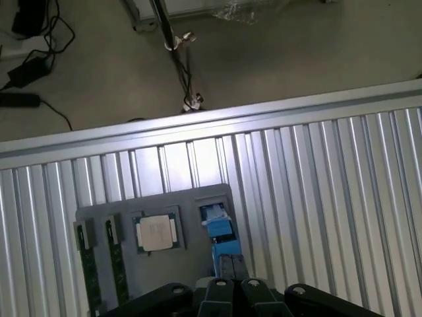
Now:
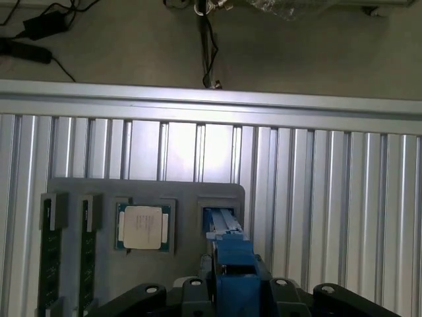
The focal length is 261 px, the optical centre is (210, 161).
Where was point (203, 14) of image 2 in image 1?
[172, 49]
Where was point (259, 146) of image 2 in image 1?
[238, 149]
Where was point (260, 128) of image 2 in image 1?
[236, 135]
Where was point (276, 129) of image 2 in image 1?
[249, 133]
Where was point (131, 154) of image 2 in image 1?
[138, 177]
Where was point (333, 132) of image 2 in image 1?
[295, 126]
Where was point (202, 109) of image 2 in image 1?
[188, 129]
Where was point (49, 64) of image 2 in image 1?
[39, 107]
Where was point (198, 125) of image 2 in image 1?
[187, 143]
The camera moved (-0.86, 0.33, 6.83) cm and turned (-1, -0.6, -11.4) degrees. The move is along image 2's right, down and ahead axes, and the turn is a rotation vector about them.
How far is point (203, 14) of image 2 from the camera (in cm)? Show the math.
Same point in image 1: (172, 49)
Lens distortion: small
Without the rotation = (172, 49) rotated by (1, 0.6, 11.4) degrees = (198, 39)
Disparity in y = 39 - 14 = 25 px
Pixels from centre = 39 - 161 = -122 px
Depth = (focal length × move down - pixels from centre × move ahead) / disparity = (261 × 0.33 - (-122) × 6.83) / 25 = (86.13 - (-833.26)) / 25 = 919.39 / 25 = 36.8 cm
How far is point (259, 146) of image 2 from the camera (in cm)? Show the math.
Same point in image 1: (238, 149)
Lens distortion: small
Without the rotation = (238, 149) rotated by (1, 0.6, 11.4) degrees = (243, 151)
Disparity in x = 243 - 259 = -16 px
Pixels from centre = 243 - 210 = 33 px
Depth = (focal length × move right - pixels from centre × move ahead) / disparity = (261 × (-0.86) - 33 × 6.83) / (-16) = (-224.46 - 225.39) / (-16) = -449.85 / (-16) = 28.1 cm
